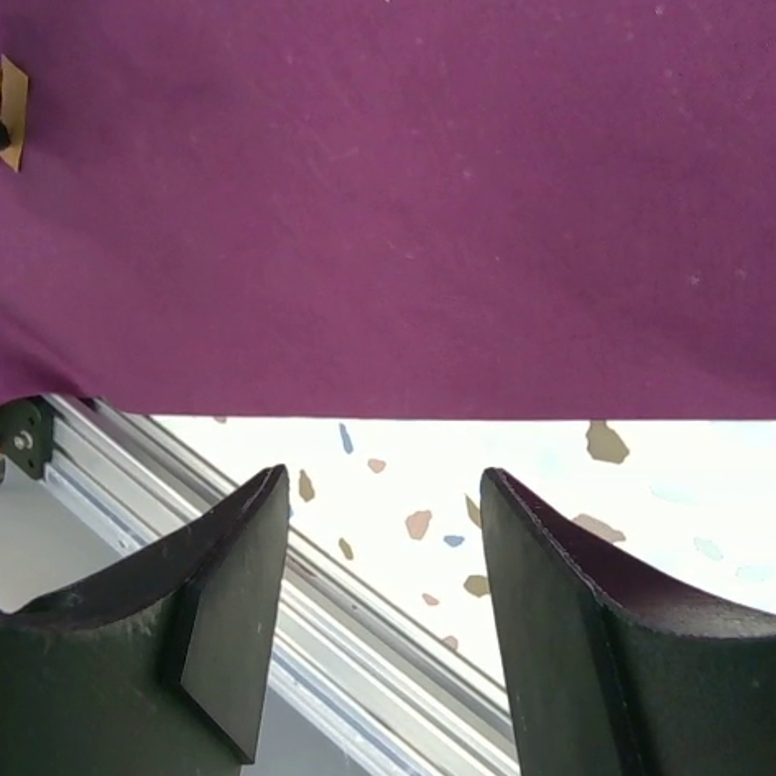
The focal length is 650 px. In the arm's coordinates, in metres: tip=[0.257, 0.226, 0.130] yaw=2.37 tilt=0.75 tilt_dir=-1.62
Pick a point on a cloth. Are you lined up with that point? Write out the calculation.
Cloth: at (406, 209)
Going straight down, the gripper lands at: (550, 364)
Offset right in the image: about -0.061 m
Offset up in the image: about 0.054 m
Image right, in the arm's axes = (cos(yaw), sin(yaw)) = (cos(2.37), sin(2.37)) = (-0.717, 0.697)
Image up, in the arm's axes = (-sin(yaw), cos(yaw)) = (-0.697, -0.717)
Move = offset right * image right + offset up * image up = -0.061 * (-0.717, 0.697) + 0.054 * (-0.697, -0.717) = (0.006, -0.081) m
Target = tip + move = (0.257, 0.226) + (0.006, -0.081) = (0.263, 0.145) m
Length of the move = sqrt(0.006^2 + (-0.081)^2) = 0.081 m
Lined up (within 0.02 m)? 0.081 >= 0.02, so no
